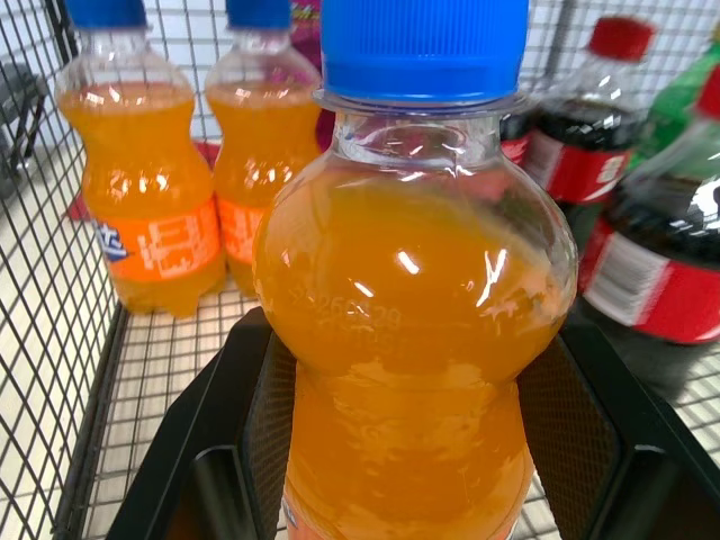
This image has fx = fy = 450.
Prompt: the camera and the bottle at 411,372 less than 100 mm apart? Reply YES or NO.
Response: YES.

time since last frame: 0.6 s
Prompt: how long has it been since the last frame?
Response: 0.6 s

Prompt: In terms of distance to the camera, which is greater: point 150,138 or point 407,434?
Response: point 150,138

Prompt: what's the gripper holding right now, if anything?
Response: it's holding a clear bottle of orange drink between its black fingers.

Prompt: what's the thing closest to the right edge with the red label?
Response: it's a bottle of dark cola with a red label.

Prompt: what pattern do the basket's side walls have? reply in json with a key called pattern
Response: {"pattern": "wire mesh grid"}

